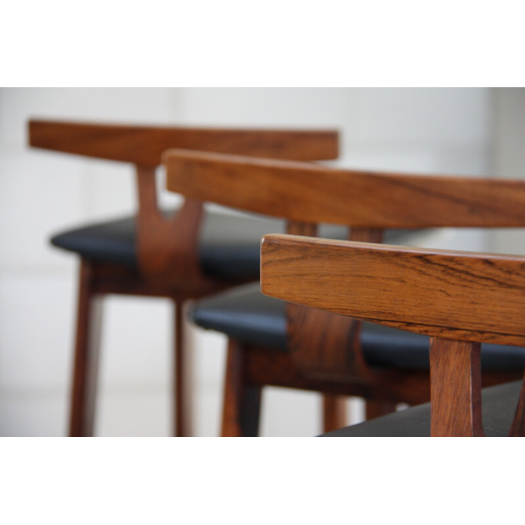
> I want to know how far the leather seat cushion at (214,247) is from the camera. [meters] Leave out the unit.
1.407
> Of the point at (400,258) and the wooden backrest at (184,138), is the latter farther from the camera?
Yes
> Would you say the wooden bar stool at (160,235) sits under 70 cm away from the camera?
No
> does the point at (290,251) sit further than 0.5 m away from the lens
Yes
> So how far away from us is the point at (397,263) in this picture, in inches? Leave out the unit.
32.3
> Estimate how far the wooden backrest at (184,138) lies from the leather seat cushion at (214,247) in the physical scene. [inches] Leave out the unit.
5.6
